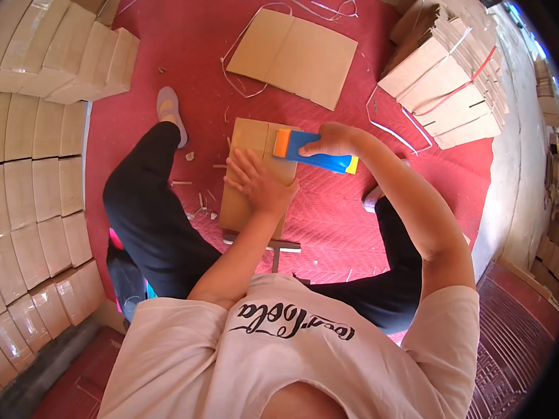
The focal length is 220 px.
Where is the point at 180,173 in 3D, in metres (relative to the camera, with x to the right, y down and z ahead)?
(-0.345, -0.129, 0.688)

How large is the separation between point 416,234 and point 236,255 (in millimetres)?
276

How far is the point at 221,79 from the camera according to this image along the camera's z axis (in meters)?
0.614

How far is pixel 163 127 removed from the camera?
0.524 meters

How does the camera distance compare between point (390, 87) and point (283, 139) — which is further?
point (390, 87)

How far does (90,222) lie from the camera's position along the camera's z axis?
0.716 metres

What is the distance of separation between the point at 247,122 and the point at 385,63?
636 mm

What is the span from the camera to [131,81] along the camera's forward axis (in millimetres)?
590

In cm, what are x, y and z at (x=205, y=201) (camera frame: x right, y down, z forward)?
(-25.6, -2.8, 71.4)

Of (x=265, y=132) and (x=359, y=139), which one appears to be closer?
(x=359, y=139)

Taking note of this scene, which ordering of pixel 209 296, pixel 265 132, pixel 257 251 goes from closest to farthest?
pixel 209 296 → pixel 257 251 → pixel 265 132

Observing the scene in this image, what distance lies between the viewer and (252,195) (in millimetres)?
431

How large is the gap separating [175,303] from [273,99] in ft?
2.118

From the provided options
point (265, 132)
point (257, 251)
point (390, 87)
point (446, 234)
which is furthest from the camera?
point (390, 87)

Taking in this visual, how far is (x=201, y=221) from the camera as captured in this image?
2.395ft

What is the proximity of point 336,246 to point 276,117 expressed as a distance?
498mm

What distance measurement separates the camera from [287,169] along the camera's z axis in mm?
447

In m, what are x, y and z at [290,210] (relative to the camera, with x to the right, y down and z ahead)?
(0.037, 0.005, 0.726)

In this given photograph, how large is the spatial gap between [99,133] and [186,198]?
20.82 inches

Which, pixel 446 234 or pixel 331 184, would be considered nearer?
pixel 446 234

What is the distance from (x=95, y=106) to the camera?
59.8 cm

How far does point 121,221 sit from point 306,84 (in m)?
0.662

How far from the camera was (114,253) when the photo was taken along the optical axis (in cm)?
44.3
